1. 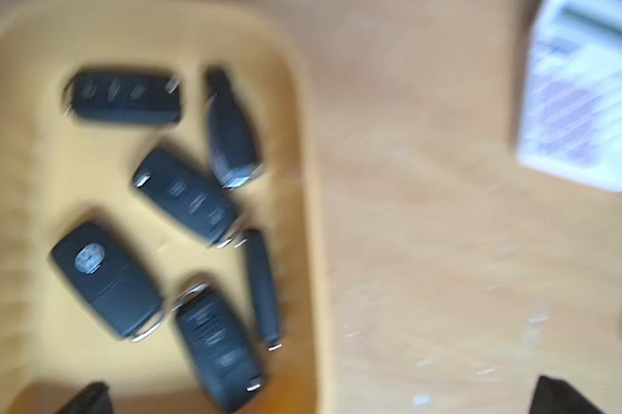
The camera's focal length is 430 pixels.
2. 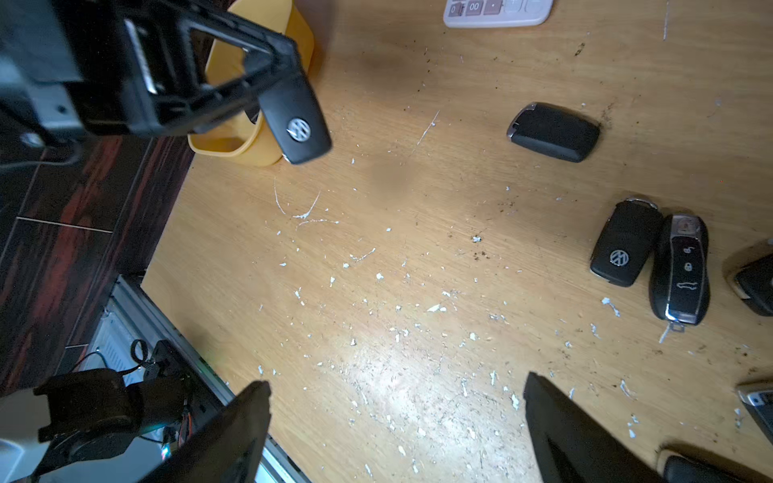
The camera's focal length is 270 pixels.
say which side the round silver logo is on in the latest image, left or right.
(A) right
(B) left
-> A
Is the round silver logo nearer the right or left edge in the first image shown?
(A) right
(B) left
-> B
